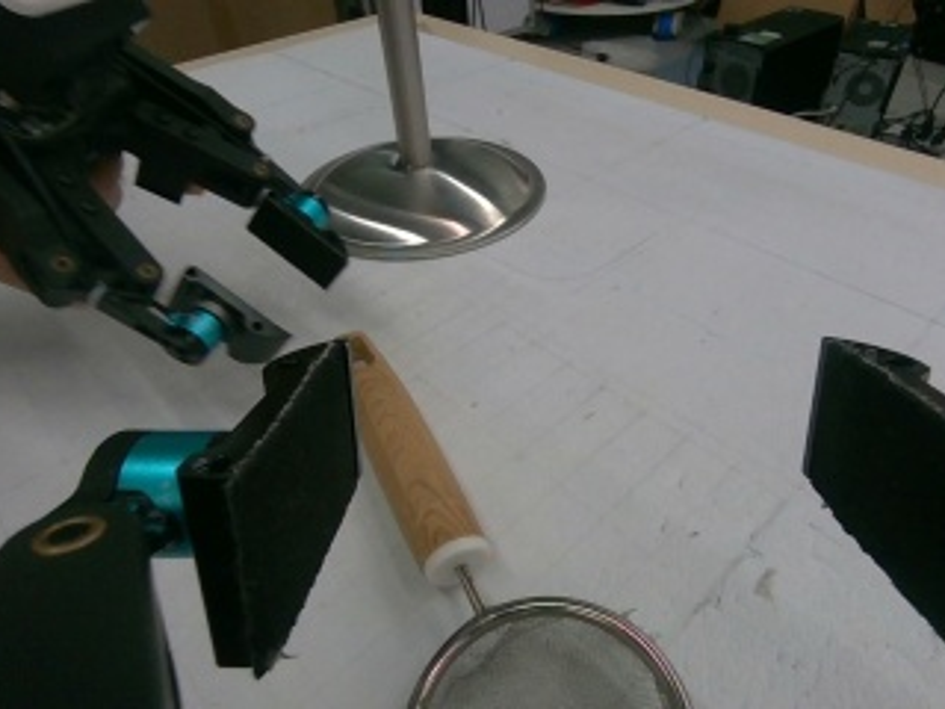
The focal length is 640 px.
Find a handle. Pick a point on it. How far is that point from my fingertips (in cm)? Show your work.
Where the fingertips would meet: at (566, 403), depth ≈ 11.2 cm
Handle: at (441, 527), depth ≈ 18.5 cm
Ahead = object depth − fingertip depth = 18.5 − 11.2 = 7.3 cm
Right of the fingertips ≈ -3.0 cm
Down from the fingertips ≈ 4.1 cm
Total distance = √(ahead² + right² + down²) = √(7.3² + (-3.0)² + 4.1²) = 8.9 cm
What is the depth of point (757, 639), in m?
0.177
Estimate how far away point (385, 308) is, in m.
0.299
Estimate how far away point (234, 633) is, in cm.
6.8
